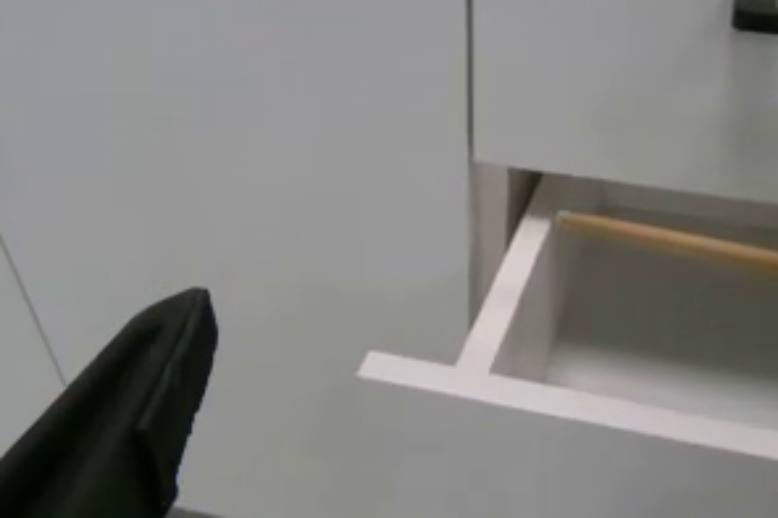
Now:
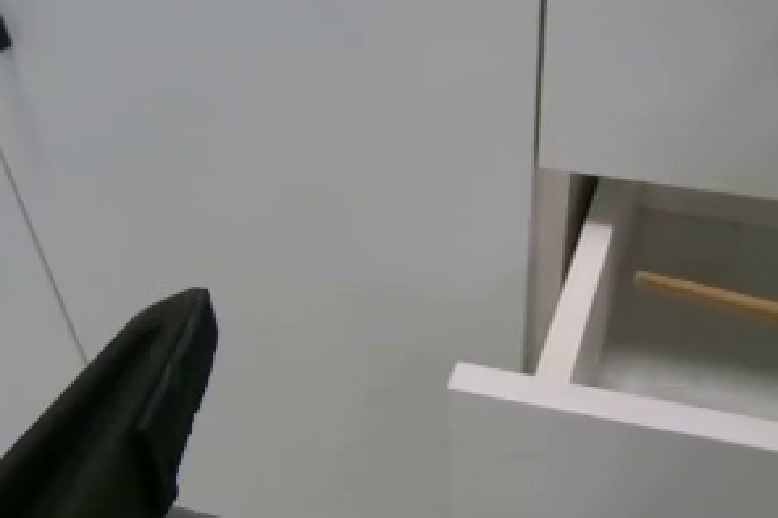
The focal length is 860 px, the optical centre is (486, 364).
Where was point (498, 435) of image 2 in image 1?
[407, 423]
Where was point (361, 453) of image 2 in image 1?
[319, 446]
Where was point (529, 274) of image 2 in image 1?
[472, 271]
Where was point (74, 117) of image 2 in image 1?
[28, 113]
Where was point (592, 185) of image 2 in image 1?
[534, 181]
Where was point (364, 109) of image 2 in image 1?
[302, 105]
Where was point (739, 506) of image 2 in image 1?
[642, 494]
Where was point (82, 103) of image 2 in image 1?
[35, 100]
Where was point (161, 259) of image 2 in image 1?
[118, 253]
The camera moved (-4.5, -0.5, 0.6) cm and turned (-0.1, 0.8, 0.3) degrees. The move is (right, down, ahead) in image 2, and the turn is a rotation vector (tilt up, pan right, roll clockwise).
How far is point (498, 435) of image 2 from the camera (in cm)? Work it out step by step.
In image 1: (407, 423)
Lens distortion: small
Without the rotation = (407, 423) rotated by (0.1, -0.8, -0.3) degrees = (395, 422)
Shift in x = 395 − 498 = -103 px
Pixels from centre = 395 − 486 = -91 px
Depth = (focal length × move right − pixels from centre × move ahead) / shift = (860 × (-4.5) − (-91) × 0.6) / (-103) = (-3870 − (-54.6)) / (-103) = -3815.4 / (-103) = 37.0 cm
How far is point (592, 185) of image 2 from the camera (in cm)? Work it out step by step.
In image 1: (534, 181)
Lens distortion: small
Without the rotation = (534, 181) rotated by (0.1, -0.8, -0.3) degrees = (521, 179)
Shift in x = 521 − 592 = -71 px
Pixels from centre = 521 − 486 = 35 px
Depth = (focal length × move right − pixels from centre × move ahead) / shift = (860 × (-4.5) − 35 × 0.6) / (-71) = (-3870 − 21) / (-71) = -3891 / (-71) = 54.8 cm
